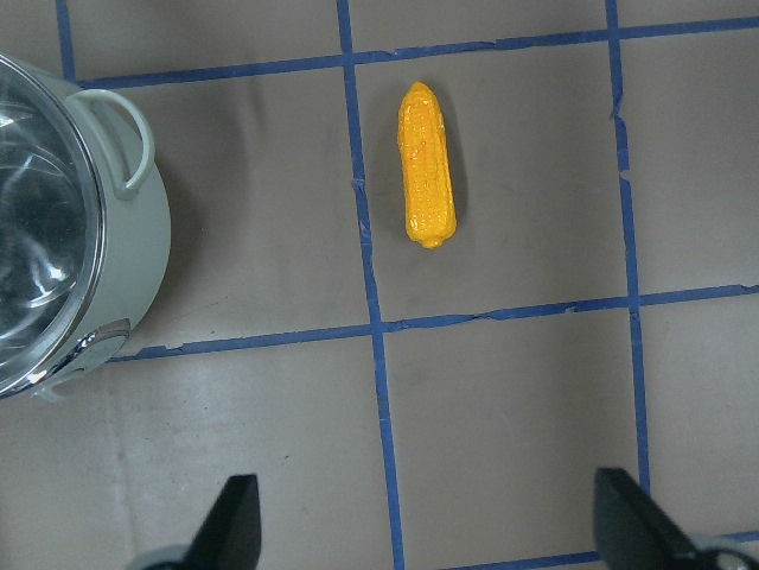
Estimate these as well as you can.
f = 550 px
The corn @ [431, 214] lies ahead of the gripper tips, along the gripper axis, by 0.301 m.
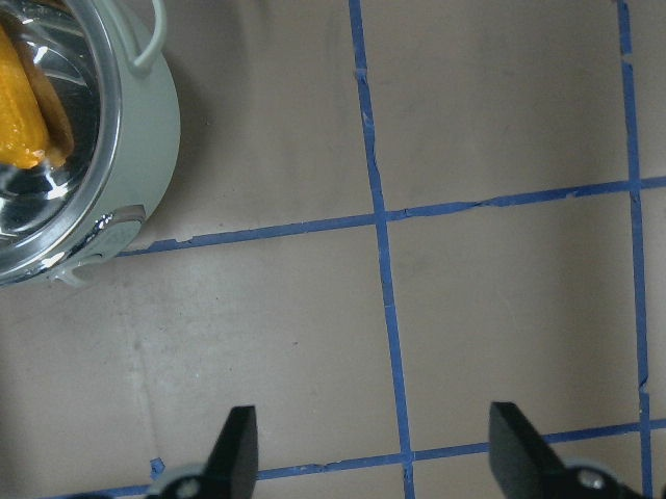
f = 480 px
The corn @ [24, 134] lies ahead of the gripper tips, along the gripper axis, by 0.205 m.
